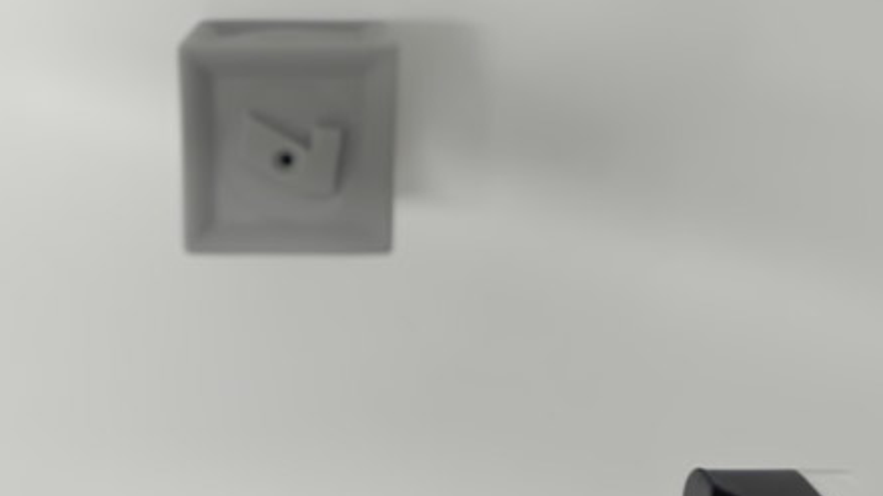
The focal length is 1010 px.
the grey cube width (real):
52 millimetres.
